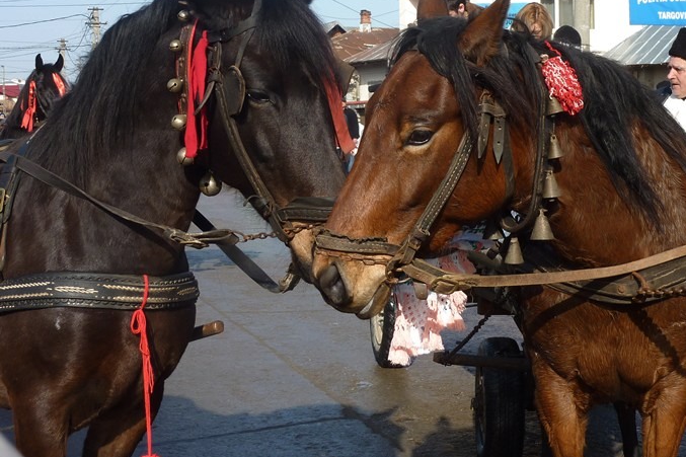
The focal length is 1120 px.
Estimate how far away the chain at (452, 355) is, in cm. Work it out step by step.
Edges: (433, 361), (490, 317)
Real span ≈ 29.5 cm
Span in the image = √((490 - 433)² + (361 - 317)²) = 72 px
Depth = focal length · real span / span in the image = 1120 · 29.5 / 72 = 458.9 cm
